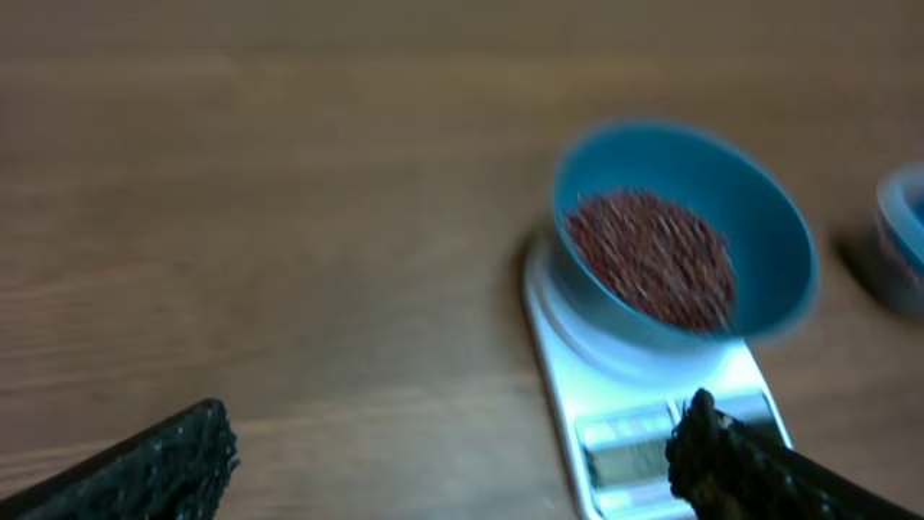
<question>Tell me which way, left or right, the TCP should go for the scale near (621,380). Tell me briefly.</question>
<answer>Right, no doubt.</answer>
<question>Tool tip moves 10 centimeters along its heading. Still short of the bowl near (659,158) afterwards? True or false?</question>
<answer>true</answer>
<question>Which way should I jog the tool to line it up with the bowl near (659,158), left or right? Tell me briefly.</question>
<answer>Confirmed: right.</answer>
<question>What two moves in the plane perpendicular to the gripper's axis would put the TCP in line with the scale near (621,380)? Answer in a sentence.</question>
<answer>It's 10.6 centimeters to the right and 13.8 centimeters down.</answer>
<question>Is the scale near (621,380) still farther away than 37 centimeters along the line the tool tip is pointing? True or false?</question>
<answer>false</answer>
